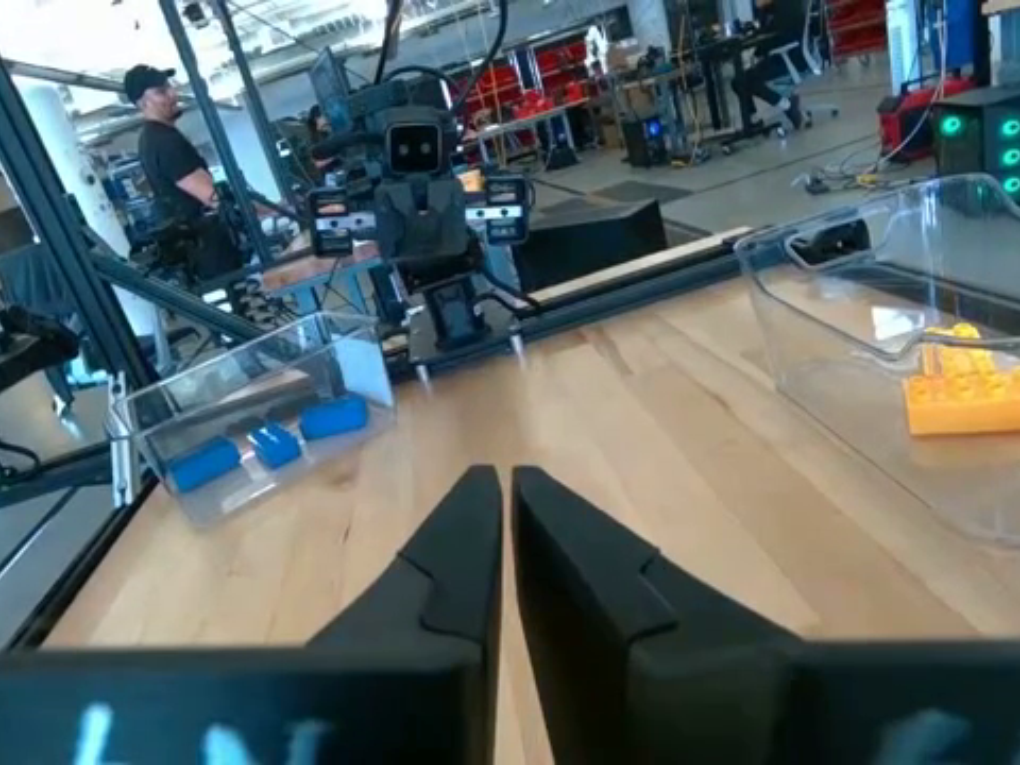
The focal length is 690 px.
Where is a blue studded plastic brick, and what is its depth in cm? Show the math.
Pixel: (334, 417)
Endpoints: (299, 426), (365, 409)
Size in pixels = √((365 - 299)² + (426 - 409)²) = 68 px
True size ≈ 6.8 cm
Depth = focal length × true size / size in pixels = 690 × 6.8 / 68 = 69.0 cm
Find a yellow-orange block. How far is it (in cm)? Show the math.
Pixel: (982, 402)
Endpoints: (977, 373), (981, 433)
Size in pixels = √((981 - 977)² + (433 - 373)²) = 60 px
True size ≈ 3.5 cm
Depth = focal length × true size / size in pixels = 690 × 3.5 / 60 = 40.2 cm
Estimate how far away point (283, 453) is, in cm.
64.6
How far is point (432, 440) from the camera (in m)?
0.601
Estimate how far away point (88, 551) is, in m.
0.592
